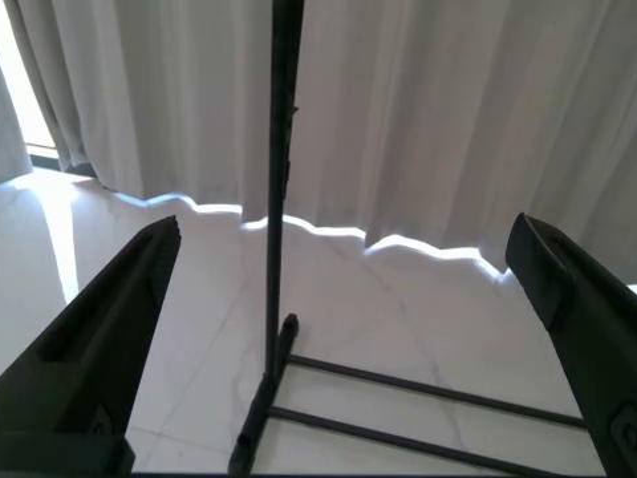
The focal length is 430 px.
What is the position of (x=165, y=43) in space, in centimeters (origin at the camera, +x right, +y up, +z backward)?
(-44.3, 56.7, -123.2)

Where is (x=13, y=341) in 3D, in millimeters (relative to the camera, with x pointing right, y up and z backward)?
(-670, -226, -925)

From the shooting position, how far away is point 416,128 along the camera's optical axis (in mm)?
1235

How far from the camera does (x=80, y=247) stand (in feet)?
4.011

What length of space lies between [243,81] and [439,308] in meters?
0.845

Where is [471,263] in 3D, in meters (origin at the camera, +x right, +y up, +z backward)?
(0.485, -0.077, -1.370)

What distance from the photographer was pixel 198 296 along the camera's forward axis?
1.115 metres

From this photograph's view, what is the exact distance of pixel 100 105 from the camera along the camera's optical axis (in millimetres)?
1362

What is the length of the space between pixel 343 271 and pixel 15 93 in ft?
4.064

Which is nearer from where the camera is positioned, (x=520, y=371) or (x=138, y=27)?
(x=520, y=371)

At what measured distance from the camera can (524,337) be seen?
1.120 metres

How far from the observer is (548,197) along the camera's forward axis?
1.241m

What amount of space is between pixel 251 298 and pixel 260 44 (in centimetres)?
69.0

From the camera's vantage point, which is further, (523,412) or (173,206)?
(173,206)

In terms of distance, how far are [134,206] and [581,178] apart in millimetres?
1359

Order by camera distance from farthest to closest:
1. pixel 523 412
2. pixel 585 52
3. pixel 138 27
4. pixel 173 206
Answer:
pixel 173 206
pixel 138 27
pixel 585 52
pixel 523 412

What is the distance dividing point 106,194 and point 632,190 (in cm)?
162.1

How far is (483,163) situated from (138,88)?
3.439 feet

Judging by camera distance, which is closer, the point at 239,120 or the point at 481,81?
the point at 481,81

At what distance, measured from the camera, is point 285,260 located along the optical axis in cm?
128.6

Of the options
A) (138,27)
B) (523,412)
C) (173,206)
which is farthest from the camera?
(173,206)

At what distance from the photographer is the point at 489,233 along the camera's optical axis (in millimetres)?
1346

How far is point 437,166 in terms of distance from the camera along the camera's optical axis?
1.281m
